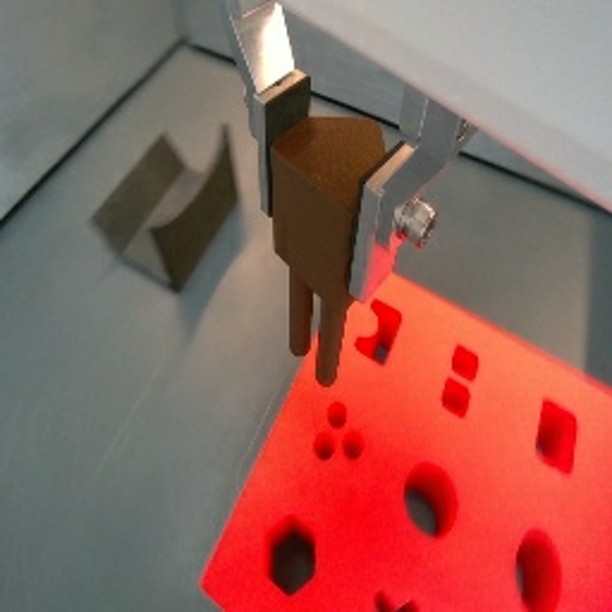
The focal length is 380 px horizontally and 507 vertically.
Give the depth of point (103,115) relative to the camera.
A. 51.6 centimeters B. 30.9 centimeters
A

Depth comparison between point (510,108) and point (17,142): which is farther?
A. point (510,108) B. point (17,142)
B

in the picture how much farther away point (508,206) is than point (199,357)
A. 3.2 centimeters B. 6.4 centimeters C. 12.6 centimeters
B

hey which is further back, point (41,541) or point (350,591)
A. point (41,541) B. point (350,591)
A

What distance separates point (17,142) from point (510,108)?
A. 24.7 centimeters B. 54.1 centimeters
B

